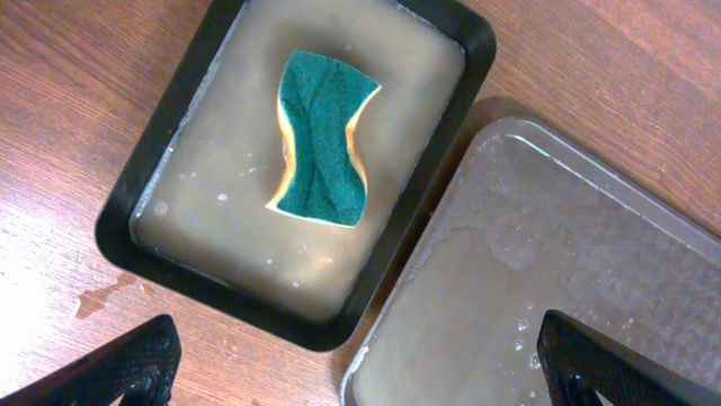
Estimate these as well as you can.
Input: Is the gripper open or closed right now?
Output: The gripper is open, with its two fingers spread wide apart.
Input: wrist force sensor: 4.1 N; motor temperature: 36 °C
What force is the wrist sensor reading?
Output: 4.1 N
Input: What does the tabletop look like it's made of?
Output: Wood, or a wood-look surface
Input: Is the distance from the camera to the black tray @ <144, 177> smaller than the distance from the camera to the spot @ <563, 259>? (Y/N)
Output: Y.
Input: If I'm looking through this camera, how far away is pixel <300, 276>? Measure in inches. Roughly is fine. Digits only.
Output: 12
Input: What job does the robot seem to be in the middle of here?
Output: It seems to be doing a cleaning task, perhaps washing or wiping the trays with the sponge.
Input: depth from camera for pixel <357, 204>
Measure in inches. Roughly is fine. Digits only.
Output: 11
